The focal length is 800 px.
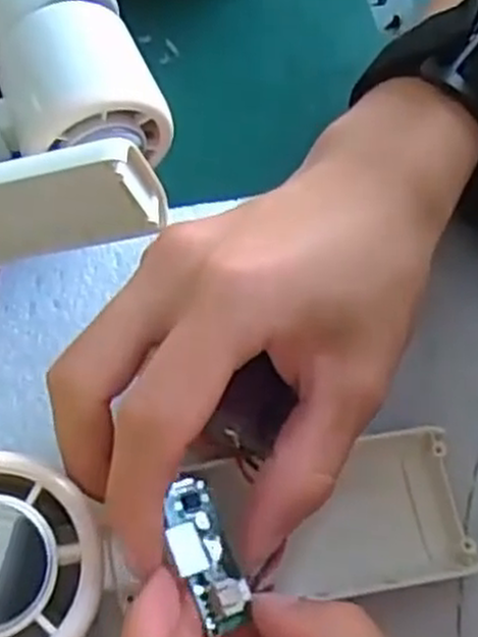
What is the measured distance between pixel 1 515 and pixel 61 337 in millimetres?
87

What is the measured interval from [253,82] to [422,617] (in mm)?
217

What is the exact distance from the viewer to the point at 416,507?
0.26 m

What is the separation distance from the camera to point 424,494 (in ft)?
0.86

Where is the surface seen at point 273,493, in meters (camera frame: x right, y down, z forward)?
(0.009, 0.045, 0.217)

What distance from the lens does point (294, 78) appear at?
0.35 metres

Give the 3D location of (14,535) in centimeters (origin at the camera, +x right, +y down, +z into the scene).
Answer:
(-5.6, 5.4, 20.4)

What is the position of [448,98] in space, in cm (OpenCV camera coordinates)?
(6.8, -7.1, 25.8)

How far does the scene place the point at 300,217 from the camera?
223 millimetres

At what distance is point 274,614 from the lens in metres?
0.21

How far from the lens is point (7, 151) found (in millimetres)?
288

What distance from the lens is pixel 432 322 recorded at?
0.962ft

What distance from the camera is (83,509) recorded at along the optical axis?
0.692ft

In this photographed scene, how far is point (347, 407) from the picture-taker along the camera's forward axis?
21.9cm
